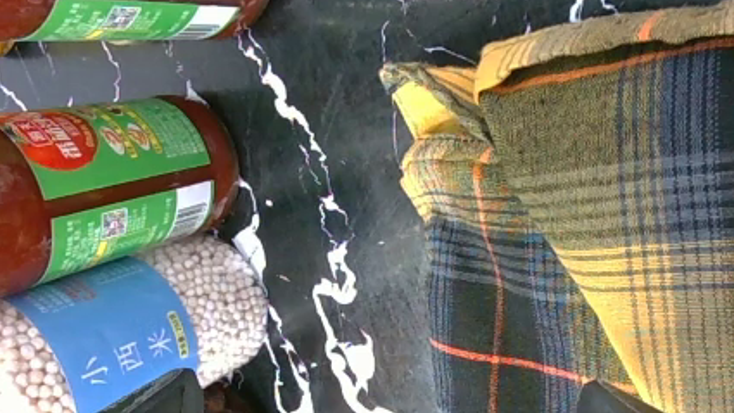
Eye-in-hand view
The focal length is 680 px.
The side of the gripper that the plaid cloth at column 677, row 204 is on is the right.
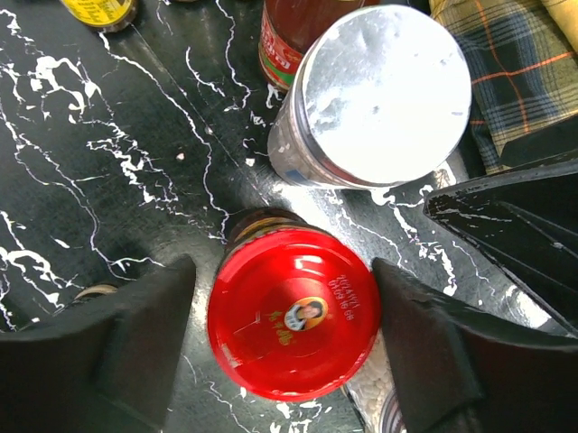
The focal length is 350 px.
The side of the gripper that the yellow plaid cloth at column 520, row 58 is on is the right.
